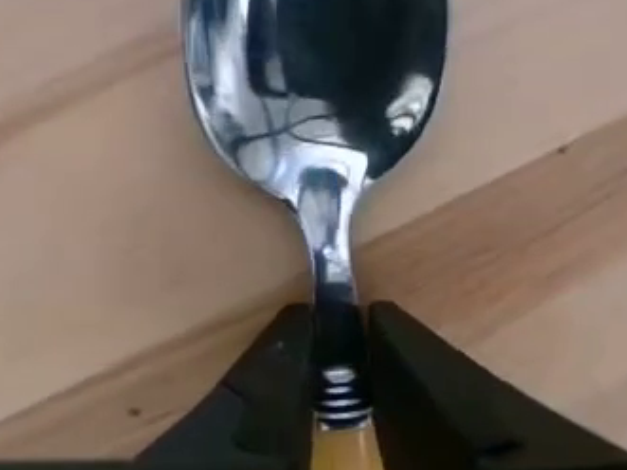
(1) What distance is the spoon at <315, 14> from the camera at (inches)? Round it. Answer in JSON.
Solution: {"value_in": 4}
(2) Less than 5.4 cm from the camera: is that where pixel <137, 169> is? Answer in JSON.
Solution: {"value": false}
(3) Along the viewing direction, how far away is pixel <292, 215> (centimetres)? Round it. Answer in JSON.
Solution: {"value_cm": 10}
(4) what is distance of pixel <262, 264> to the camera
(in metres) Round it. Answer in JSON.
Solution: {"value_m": 0.10}
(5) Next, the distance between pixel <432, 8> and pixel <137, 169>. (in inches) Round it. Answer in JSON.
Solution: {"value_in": 2}
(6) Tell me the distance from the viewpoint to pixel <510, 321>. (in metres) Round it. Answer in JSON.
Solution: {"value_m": 0.11}
